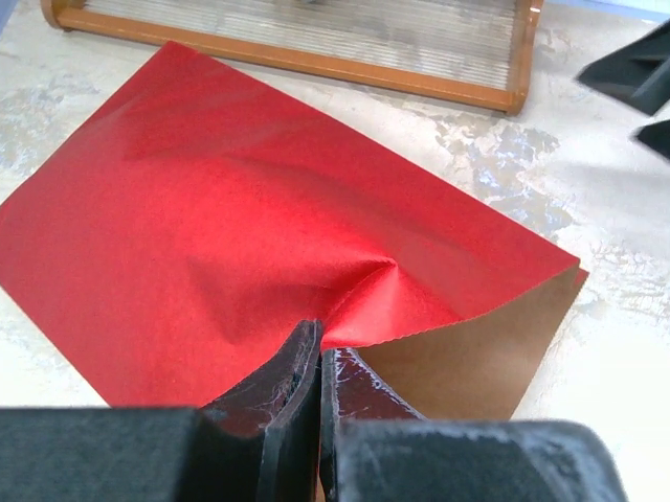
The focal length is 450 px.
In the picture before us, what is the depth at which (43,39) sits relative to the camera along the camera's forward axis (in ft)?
1.601

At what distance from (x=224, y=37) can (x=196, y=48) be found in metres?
0.031

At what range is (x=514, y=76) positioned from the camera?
45.4cm

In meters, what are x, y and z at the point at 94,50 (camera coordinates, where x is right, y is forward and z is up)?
(-0.256, 0.484, 0.213)

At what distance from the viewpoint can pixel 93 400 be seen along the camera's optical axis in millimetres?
380

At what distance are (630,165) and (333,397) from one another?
48.7 cm

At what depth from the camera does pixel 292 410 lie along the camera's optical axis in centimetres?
7.8

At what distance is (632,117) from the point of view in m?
0.466

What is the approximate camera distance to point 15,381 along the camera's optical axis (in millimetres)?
385

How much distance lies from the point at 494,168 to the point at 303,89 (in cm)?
21.2

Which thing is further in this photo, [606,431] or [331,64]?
[331,64]

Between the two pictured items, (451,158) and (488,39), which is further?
(488,39)

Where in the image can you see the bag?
[211,209]

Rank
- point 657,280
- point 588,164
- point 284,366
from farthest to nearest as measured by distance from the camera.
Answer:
point 588,164, point 657,280, point 284,366

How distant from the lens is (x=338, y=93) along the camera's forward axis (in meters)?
0.471

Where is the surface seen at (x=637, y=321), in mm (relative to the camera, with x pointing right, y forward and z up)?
(276, 401, -65)

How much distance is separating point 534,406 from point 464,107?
0.981 feet

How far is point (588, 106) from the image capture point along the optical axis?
469 millimetres
